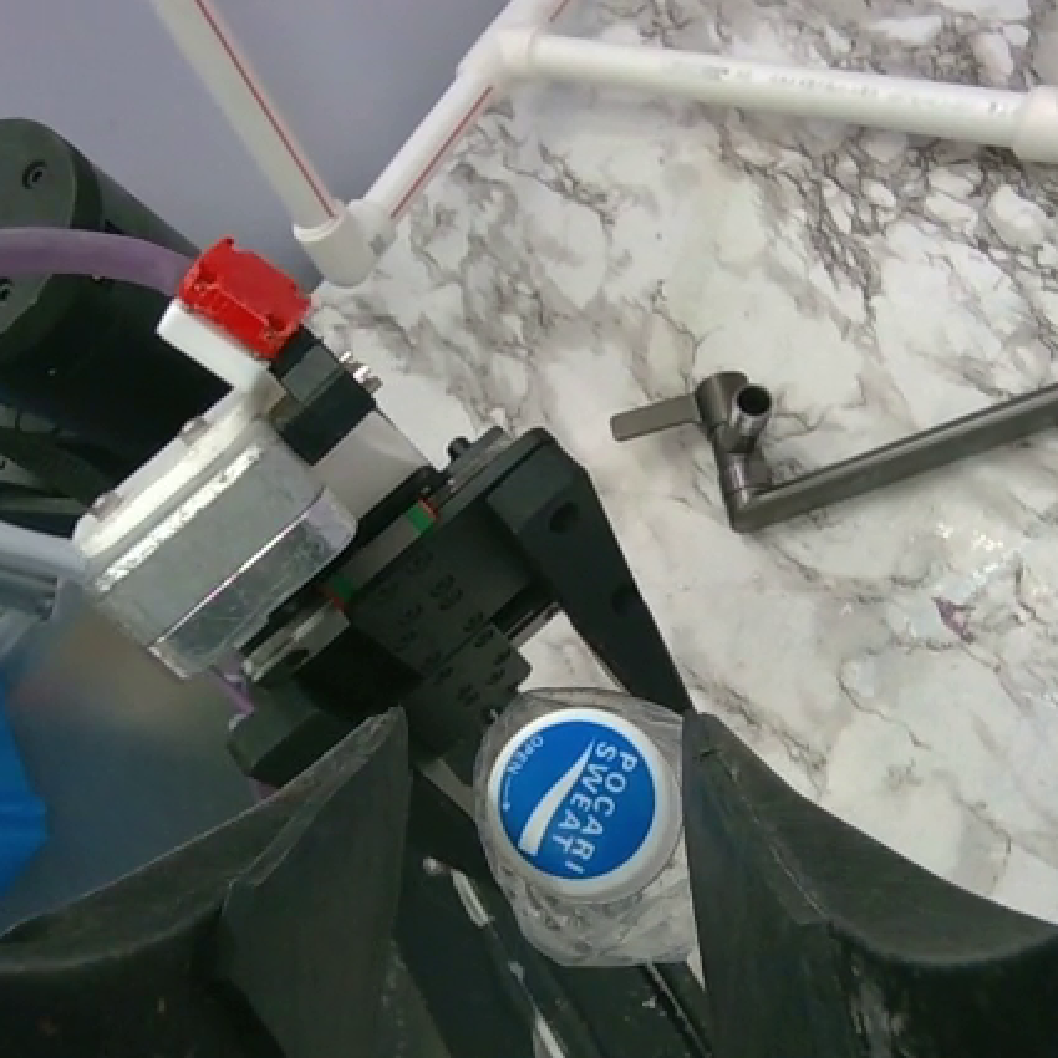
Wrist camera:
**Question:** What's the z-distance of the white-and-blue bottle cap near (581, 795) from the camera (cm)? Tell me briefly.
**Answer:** The white-and-blue bottle cap near (581, 795) appears at a camera distance of 14.8 centimeters.

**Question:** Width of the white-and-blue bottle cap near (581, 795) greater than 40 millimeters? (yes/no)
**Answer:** No.

